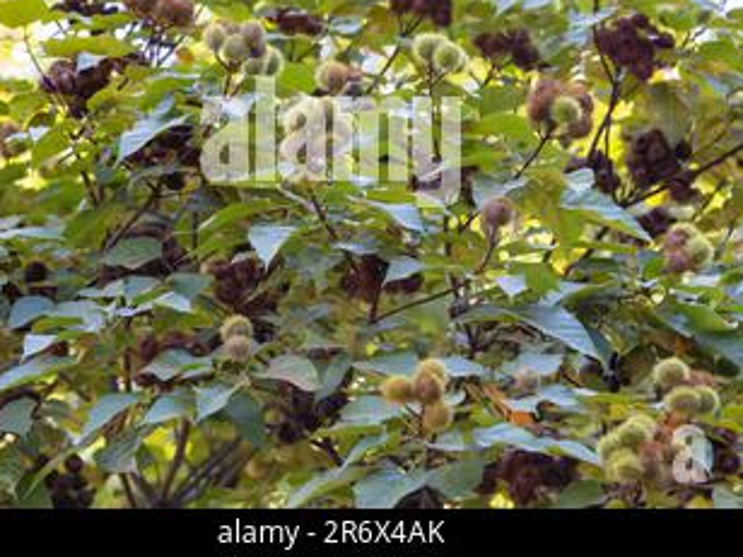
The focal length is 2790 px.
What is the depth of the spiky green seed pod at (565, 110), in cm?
279.7
